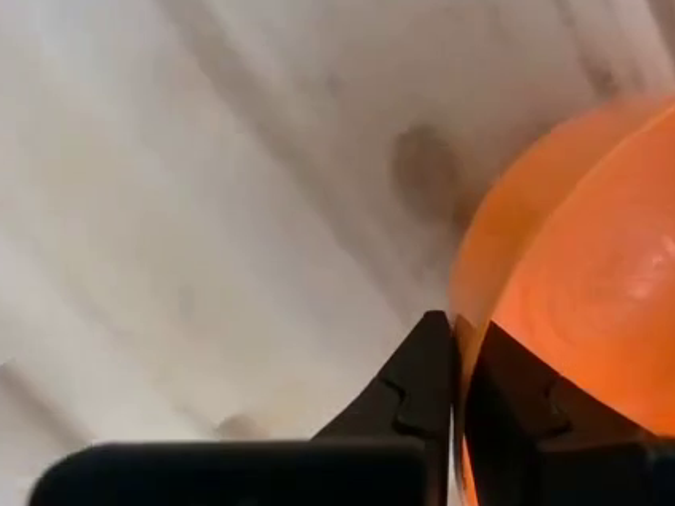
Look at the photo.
The spot at (456, 167) appears at a camera distance of 133 mm.
The spot at (13, 132) appears at a camera distance of 150 mm.
The spot at (456, 341) appears at a camera distance of 88 mm.
The spot at (384, 134) appears at a camera distance of 133 mm.
The spot at (578, 427) appears at a camera distance of 58 mm.
